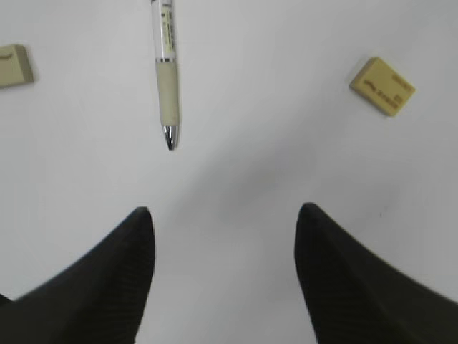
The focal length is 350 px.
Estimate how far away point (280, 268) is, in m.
0.25
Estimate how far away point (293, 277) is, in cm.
25.2
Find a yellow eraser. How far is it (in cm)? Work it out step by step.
Pixel: (377, 82)
Opposite edges: (361, 70), (405, 103)
Apparent size = √((405 − 361)² + (103 − 70)²) = 55 px
Actual size ≈ 3.3 cm
Distance = focal length × actual size ÷ apparent size = 350 × 3.3 ÷ 55 = 21.0 cm
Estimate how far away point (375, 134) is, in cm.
22.7
